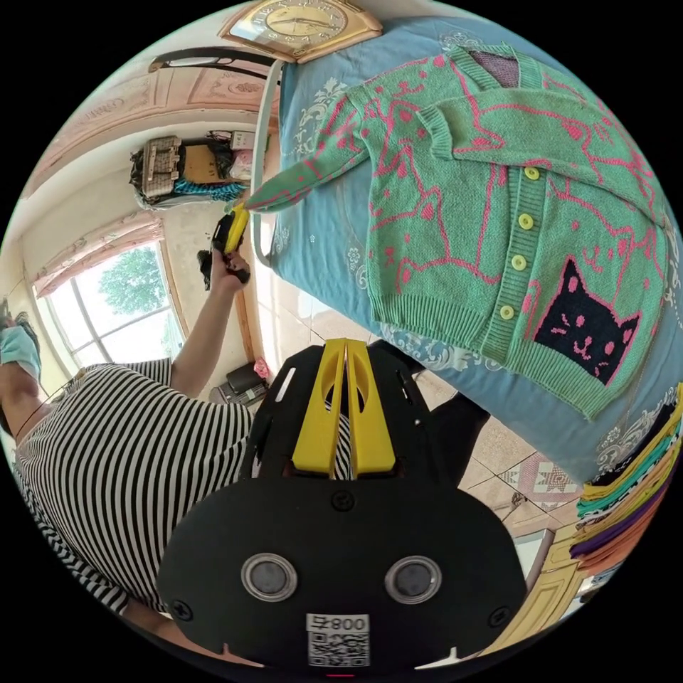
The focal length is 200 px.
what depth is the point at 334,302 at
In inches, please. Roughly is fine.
The camera is 29 in from the point at 334,302.
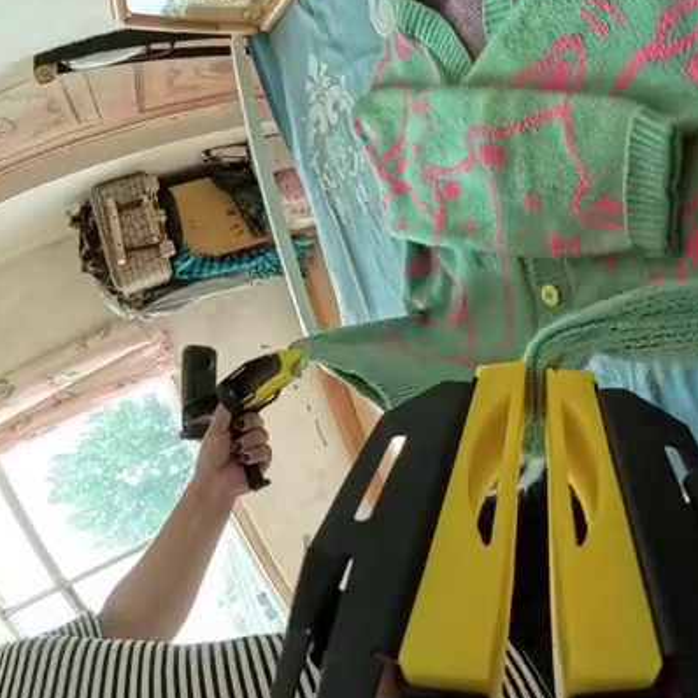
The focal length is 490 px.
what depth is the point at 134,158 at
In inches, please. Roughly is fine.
The camera is 104 in from the point at 134,158.
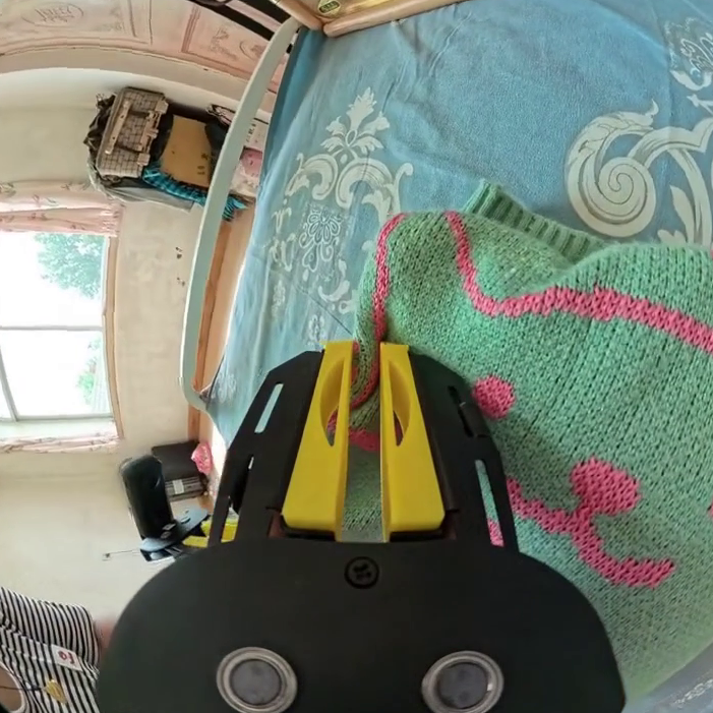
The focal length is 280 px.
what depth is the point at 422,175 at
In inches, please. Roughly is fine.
The camera is 12 in from the point at 422,175.
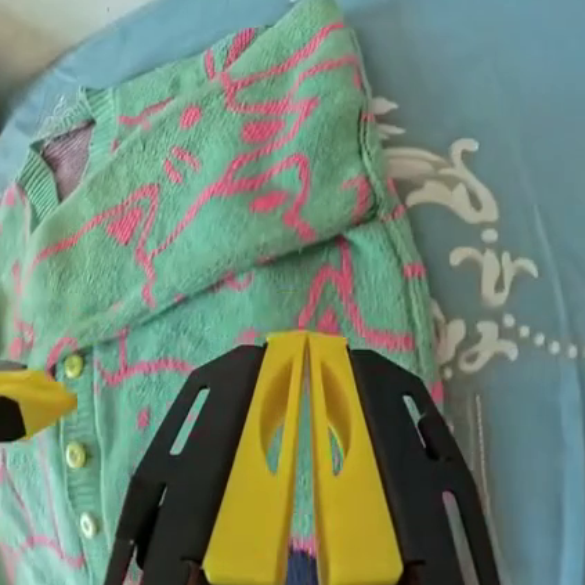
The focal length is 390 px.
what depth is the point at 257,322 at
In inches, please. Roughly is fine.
The camera is 13 in from the point at 257,322.
